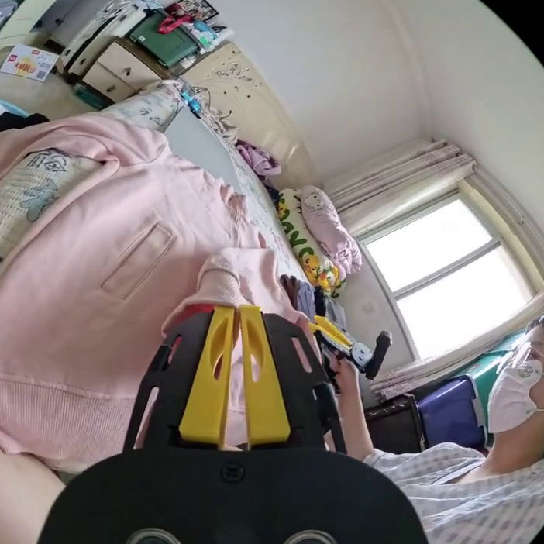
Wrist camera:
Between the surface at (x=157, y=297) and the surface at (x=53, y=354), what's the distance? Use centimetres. Just about 14 centimetres.
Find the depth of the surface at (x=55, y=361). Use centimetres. About 11 centimetres.
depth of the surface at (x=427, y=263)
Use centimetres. Somewhere near 207 centimetres.
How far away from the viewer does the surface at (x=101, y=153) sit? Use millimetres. Looks like 278 millimetres.
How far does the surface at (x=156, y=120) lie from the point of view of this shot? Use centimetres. The camera is 63 centimetres from the surface at (x=156, y=120).
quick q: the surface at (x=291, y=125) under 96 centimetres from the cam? no
